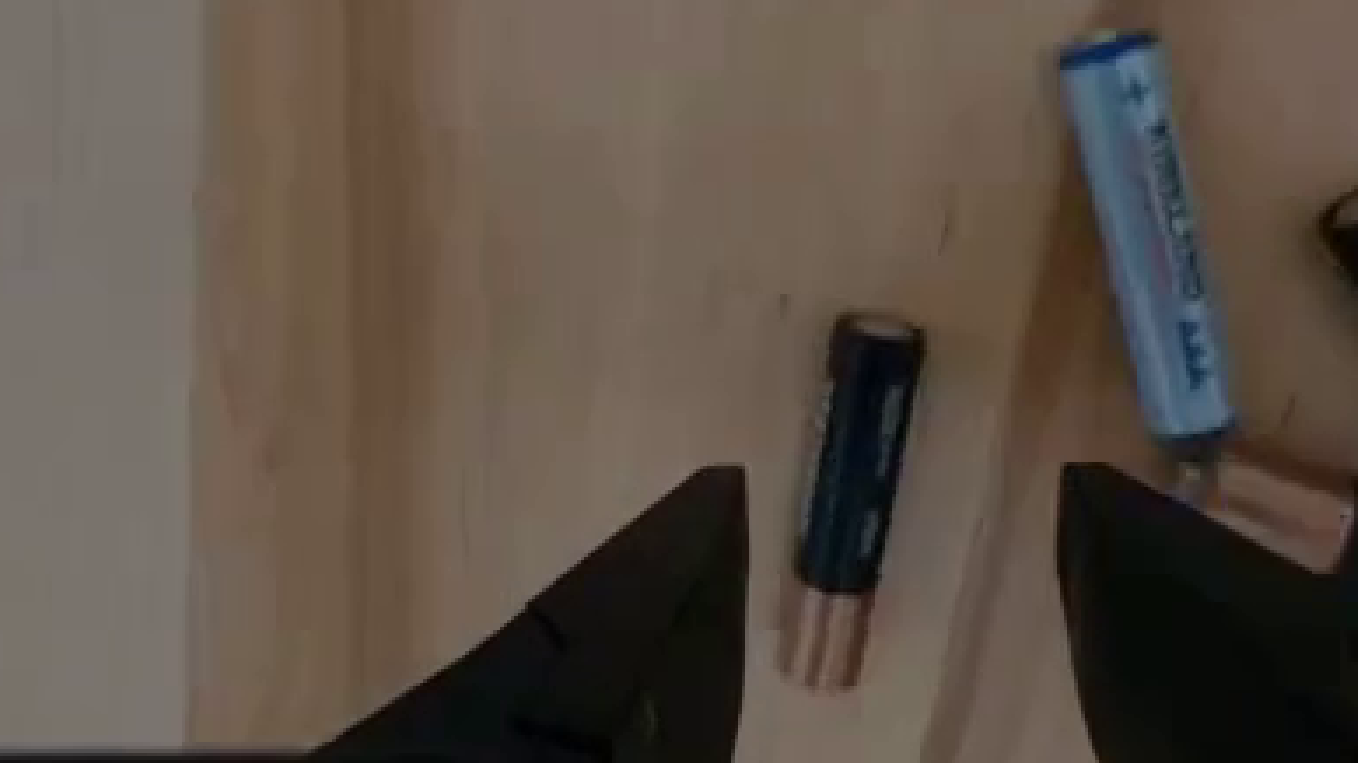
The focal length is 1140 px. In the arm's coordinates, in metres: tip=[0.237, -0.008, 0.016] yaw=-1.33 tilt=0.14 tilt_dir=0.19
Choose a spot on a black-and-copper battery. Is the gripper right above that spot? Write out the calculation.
Black-and-copper battery: pixel (876, 344)
Where the gripper would land: (879, 461)
Offset right in the picture ≈ 0.000 m
Offset up in the picture ≈ 0.012 m
Picture right, in the arm's axes = (cos(yaw), sin(yaw)) = (cos(-1.33), sin(-1.33)) = (0.238, -0.971)
Picture up, in the arm's axes = (-sin(yaw), cos(yaw)) = (0.971, 0.238)
Move = offset right × picture right + offset up × picture up = 0.000 × (0.238, -0.971) + 0.012 × (0.971, 0.238) = (0.012, 0.003) m
New position = tip + move = (0.237, -0.008) + (0.012, 0.003) = (0.249, -0.005) m
Length of the move = √(0.012² + 0.003²) = 0.012 m
Lined up (within 0.02 m)? 0.012 < 0.02, so yes
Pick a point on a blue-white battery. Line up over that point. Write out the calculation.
Blue-white battery: pixel (1118, 61)
Where the gripper would land: (879, 461)
Offset right in the picture ≈ 0.023 m
Offset up in the picture ≈ 0.043 m
Picture right, in the arm's axes = (cos(yaw), sin(yaw)) = (cos(-1.33), sin(-1.33)) = (0.238, -0.971)
Picture up, in the arm's axes = (-sin(yaw), cos(yaw)) = (0.971, 0.238)
Move = offset right × picture right + offset up × picture up = 0.023 × (0.238, -0.971) + 0.043 × (0.971, 0.238) = (0.047, -0.012) m
New position = tip + move = (0.237, -0.008) + (0.047, -0.012) = (0.284, -0.020) m
Length of the move = √(0.047² + (-0.012)²) = 0.049 m
Lined up before moving (within 0.02 m)? 0.049 ≥ 0.02, so no
